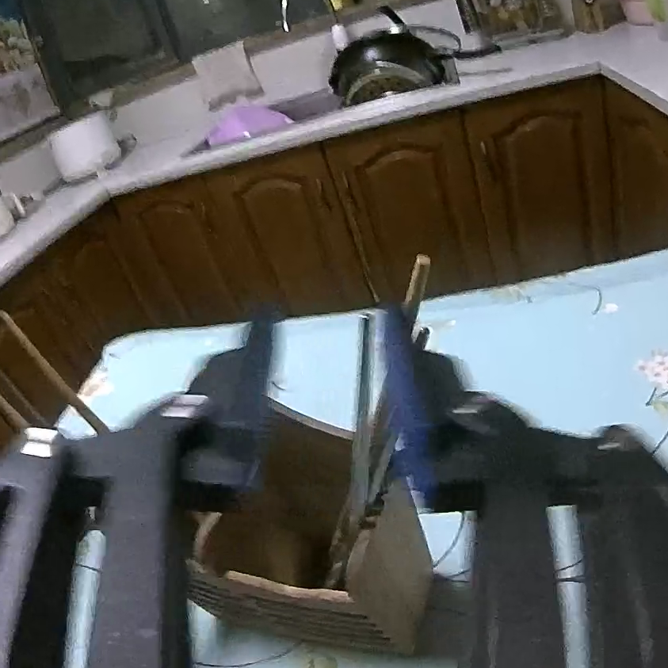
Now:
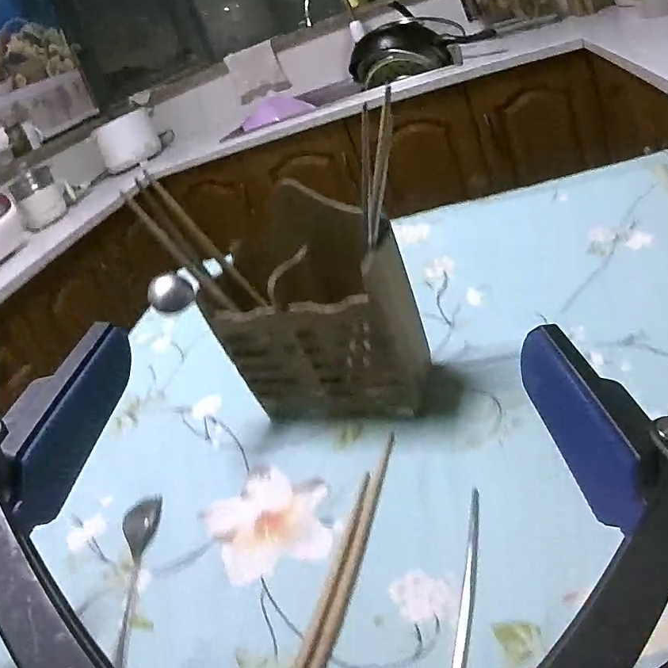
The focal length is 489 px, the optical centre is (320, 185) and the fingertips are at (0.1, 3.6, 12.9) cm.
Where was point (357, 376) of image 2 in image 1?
[334, 632]
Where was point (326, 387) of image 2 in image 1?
[293, 627]
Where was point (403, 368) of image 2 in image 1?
[393, 625]
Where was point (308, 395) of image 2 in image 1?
[271, 623]
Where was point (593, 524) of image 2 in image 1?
out of view
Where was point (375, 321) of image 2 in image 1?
[364, 607]
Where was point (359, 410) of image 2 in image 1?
[333, 643]
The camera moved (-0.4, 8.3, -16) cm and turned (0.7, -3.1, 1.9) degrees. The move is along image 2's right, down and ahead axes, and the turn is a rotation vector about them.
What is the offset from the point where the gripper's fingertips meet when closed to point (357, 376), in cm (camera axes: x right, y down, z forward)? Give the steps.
Same point in image 1: (334, 632)
Lens distortion: too large to triangulate
Estimated depth ≈ 32.0 cm
Right of the camera ≈ 2.6 cm
Down from the camera ≈ 13.2 cm
Offset = (right, down, depth) − fingertips = (2.6, 13.2, 32.0) − (0.1, 3.6, 12.9) = (2.5, 9.6, 19.1) cm
Would the fingertips close on that exact spot? no
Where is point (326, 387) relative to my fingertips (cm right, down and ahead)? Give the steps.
Same point in image 1: (293, 627)
Lens distortion: too large to triangulate
Estimated depth ≈ 33.4 cm
Right of the camera ≈ 0.4 cm
Down from the camera ≈ 14.7 cm
Offset = (right, down, depth) − fingertips = (0.4, 14.7, 33.4) − (0.1, 3.6, 12.9) = (0.3, 11.1, 20.5) cm
Would the fingertips close on that exact spot? no
